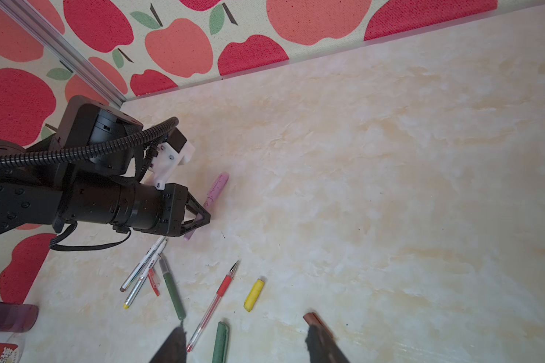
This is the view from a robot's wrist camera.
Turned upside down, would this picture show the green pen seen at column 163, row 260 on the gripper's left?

No.

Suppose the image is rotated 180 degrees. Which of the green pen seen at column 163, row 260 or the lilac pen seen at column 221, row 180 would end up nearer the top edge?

The green pen.

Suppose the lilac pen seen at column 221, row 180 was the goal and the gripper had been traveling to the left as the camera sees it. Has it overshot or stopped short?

Stopped short.

